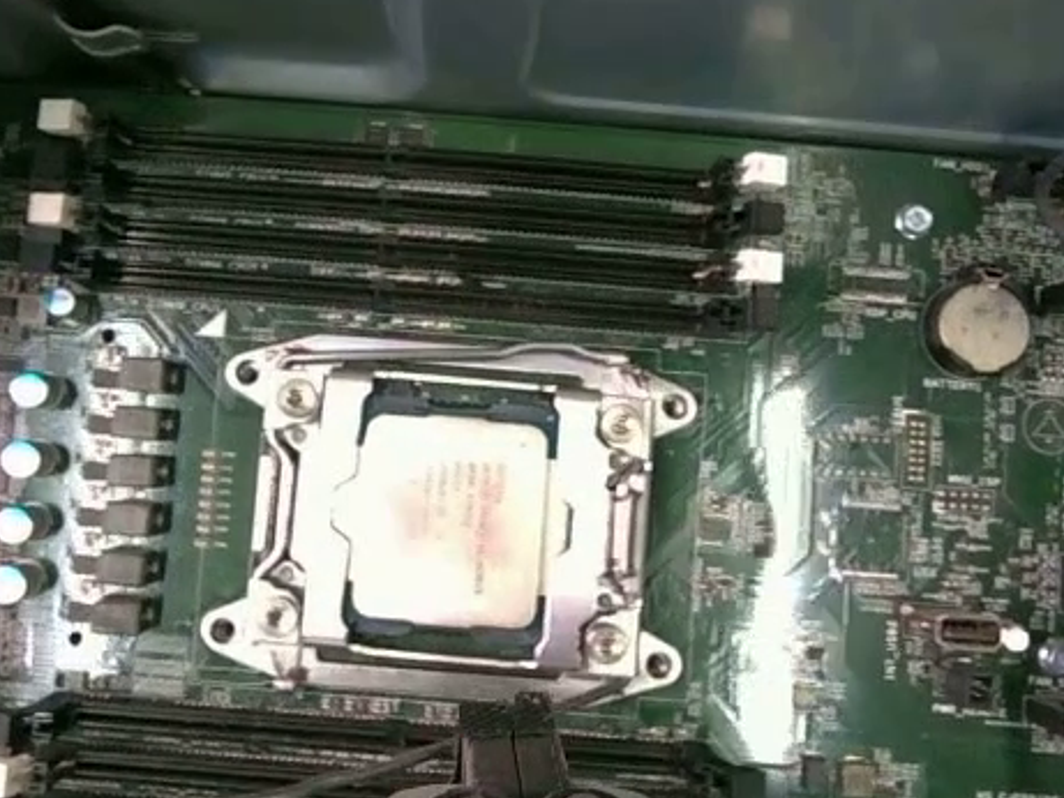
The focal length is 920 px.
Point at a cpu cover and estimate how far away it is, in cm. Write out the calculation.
Pixel: (310, 515)
Edge pixels: (257, 506), (644, 530)
Apparent size = √((644 − 257)² + (530 − 506)²) = 388 px
Actual size ≈ 8.2 cm
Depth = focal length × actual size / apparent size = 920 × 8.2 / 388 = 19.4 cm
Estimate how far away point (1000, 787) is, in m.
0.196
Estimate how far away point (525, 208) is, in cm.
20.4
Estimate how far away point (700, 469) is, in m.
0.201
